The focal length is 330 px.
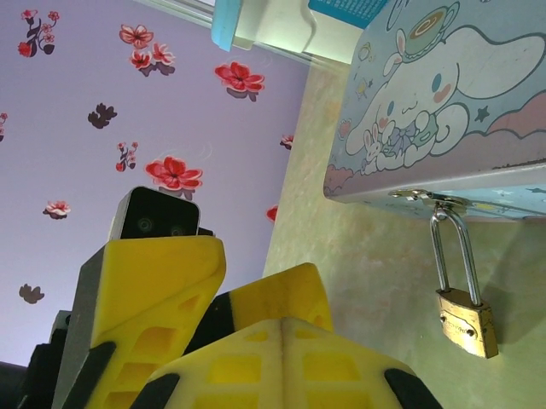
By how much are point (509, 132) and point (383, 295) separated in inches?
7.39

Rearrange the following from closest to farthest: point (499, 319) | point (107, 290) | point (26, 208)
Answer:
point (107, 290) → point (499, 319) → point (26, 208)

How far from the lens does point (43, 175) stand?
0.648 meters

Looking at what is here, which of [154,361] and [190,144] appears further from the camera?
[190,144]

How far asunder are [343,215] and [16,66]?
2.386ft

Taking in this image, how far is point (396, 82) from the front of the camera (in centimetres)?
17.5

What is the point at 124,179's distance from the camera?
683mm

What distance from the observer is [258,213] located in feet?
2.441

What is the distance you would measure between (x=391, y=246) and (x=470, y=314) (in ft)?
0.371

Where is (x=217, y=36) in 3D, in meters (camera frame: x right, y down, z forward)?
(-0.048, -0.140, 0.273)

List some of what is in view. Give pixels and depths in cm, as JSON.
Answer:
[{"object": "brass padlock", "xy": [465, 322], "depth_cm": 16.2}, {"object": "pastel cartoon tin", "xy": [444, 94], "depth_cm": 13.4}]

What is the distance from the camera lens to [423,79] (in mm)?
151

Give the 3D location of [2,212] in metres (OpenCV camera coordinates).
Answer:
(-0.516, 0.014, 0.622)

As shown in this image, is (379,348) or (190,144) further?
(190,144)

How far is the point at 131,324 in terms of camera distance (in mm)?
85

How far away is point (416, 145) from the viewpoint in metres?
0.144

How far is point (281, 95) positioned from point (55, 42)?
49.4 cm

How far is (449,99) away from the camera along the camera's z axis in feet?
0.428
